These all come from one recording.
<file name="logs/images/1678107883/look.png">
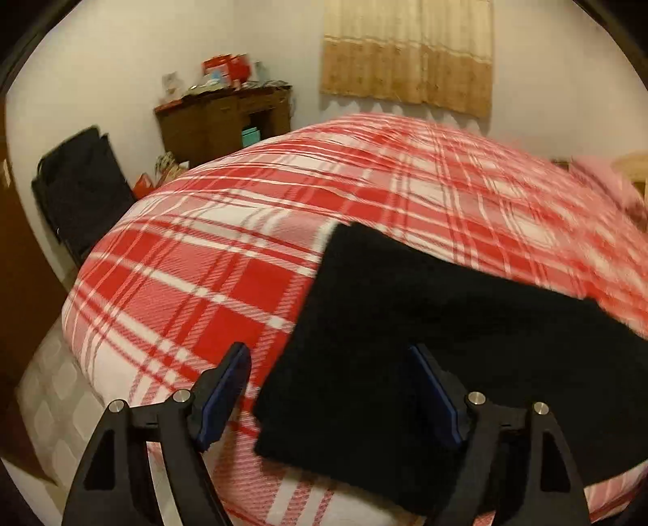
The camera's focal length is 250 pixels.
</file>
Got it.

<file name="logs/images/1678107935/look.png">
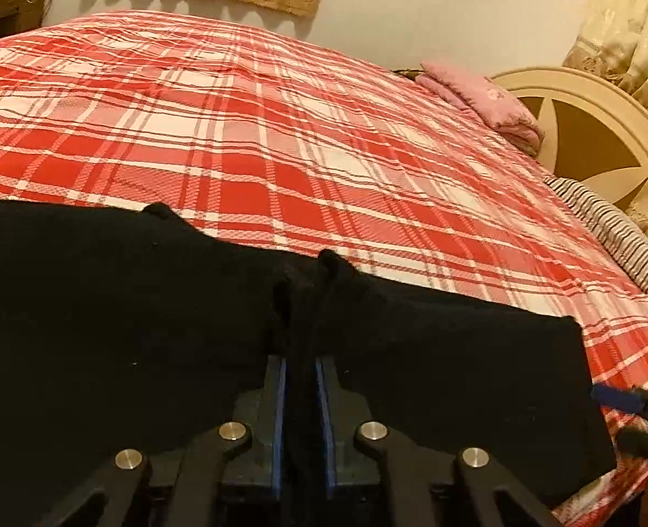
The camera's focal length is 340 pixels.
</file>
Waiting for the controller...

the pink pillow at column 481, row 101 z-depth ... 1.144 metres.
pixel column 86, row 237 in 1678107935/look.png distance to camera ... 0.113 metres.
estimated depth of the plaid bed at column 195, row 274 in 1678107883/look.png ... 0.152 metres.
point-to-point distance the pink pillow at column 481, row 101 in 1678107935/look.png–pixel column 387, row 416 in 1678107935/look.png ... 1.385 metres.
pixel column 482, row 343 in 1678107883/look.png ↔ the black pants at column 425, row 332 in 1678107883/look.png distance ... 0.037 metres.
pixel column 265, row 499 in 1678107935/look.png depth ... 0.057 metres.
